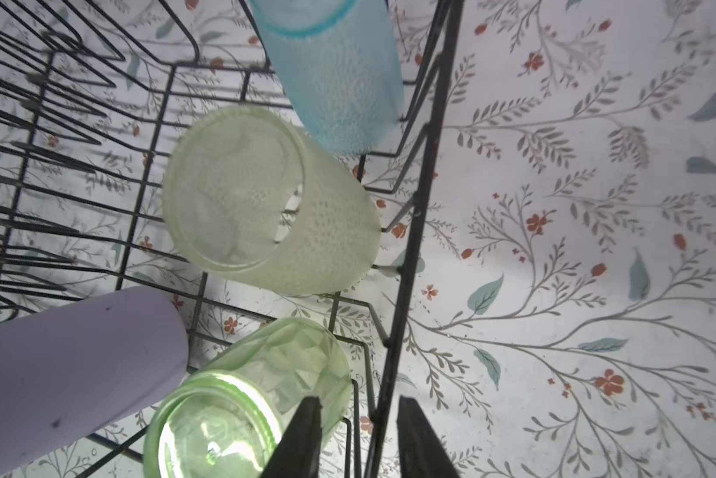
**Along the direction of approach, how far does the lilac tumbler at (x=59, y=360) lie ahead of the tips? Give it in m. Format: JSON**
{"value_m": 0.052}

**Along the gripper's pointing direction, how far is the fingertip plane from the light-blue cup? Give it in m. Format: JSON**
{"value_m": 0.096}

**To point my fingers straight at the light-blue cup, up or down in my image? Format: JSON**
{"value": "up"}

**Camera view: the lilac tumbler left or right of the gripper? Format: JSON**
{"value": "left"}

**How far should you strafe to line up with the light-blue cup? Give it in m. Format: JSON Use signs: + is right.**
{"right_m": -0.010}

